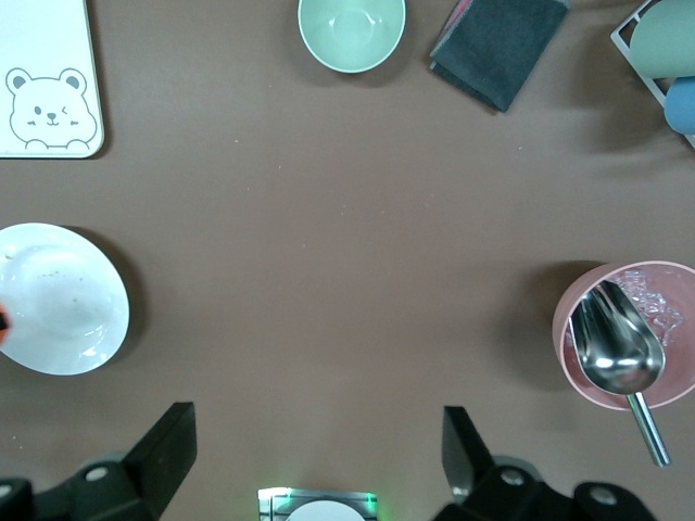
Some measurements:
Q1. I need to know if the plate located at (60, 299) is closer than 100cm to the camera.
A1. Yes

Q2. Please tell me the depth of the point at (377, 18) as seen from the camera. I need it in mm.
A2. About 502mm.

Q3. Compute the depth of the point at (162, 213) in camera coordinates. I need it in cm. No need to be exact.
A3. It's roughly 58cm from the lens.

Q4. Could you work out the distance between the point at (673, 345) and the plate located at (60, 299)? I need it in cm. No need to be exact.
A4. 86cm or so.

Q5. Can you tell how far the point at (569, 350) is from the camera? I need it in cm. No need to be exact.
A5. Around 54cm.

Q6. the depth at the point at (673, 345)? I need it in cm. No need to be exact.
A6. Close to 56cm.

